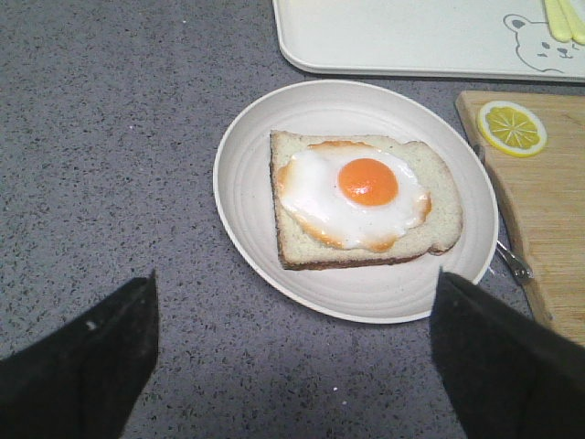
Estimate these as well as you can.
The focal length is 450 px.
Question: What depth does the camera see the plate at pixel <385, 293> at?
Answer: Its depth is about 29.1 cm.

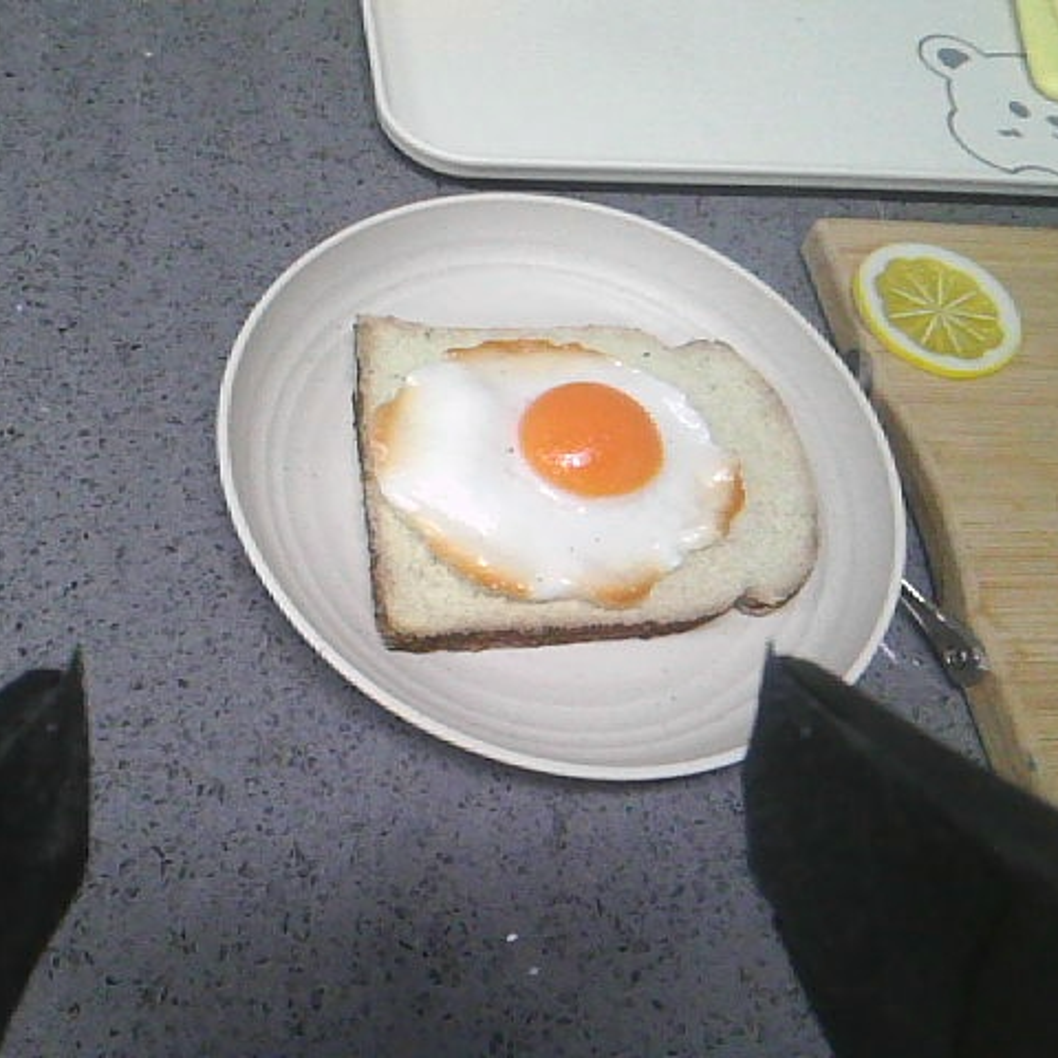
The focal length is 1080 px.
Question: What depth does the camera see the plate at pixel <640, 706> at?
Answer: Its depth is about 29.1 cm.

